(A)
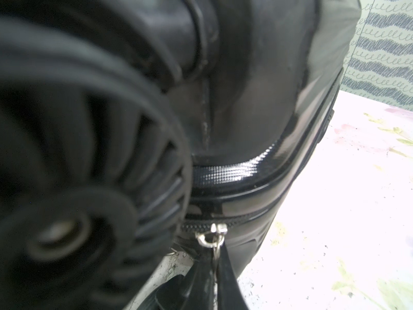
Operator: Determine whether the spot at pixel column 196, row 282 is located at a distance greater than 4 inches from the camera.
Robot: no
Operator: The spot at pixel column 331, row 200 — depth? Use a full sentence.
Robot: The distance from the camera to the spot at pixel column 331, row 200 is 9.4 inches.
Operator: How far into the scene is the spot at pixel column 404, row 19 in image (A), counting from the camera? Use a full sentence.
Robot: The z-distance from the camera to the spot at pixel column 404, row 19 in image (A) is 16.8 inches.
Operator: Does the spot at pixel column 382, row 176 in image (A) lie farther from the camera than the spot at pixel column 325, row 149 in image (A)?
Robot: no
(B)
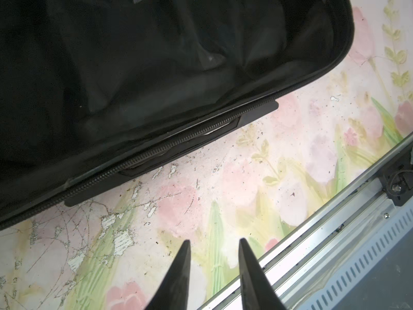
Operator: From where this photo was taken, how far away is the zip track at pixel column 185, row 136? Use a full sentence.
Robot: The z-distance from the camera to the zip track at pixel column 185, row 136 is 5.5 inches.
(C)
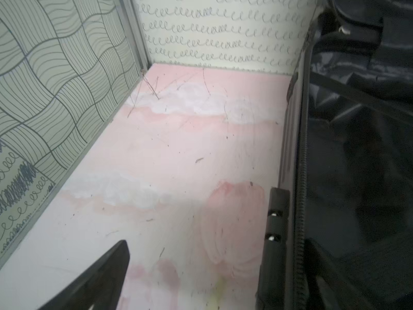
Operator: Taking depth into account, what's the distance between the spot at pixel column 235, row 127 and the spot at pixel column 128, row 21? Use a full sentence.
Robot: Measured point to point, the spot at pixel column 235, row 127 and the spot at pixel column 128, row 21 are 14.0 inches apart.
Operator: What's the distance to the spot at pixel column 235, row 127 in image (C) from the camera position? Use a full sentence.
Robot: The picture puts the spot at pixel column 235, row 127 in image (C) at a depth of 11.3 inches.
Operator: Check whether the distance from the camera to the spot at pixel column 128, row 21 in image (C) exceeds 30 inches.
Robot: no
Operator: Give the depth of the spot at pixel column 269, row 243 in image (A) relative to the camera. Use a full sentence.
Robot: The z-distance from the camera to the spot at pixel column 269, row 243 in image (A) is 7.9 inches.
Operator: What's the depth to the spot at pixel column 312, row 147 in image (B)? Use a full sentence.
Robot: The spot at pixel column 312, row 147 in image (B) lies at roughly 11.2 inches from the camera.
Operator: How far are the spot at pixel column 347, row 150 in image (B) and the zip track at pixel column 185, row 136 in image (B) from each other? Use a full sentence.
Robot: The direct distance between the spot at pixel column 347, row 150 in image (B) and the zip track at pixel column 185, row 136 in image (B) works out to 12.2 inches.
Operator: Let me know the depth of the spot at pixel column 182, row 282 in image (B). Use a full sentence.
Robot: From the lens, the spot at pixel column 182, row 282 in image (B) is about 2.9 inches away.
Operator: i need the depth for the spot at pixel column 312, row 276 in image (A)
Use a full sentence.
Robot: Judging by eye, the spot at pixel column 312, row 276 in image (A) is 6.9 inches from the camera.
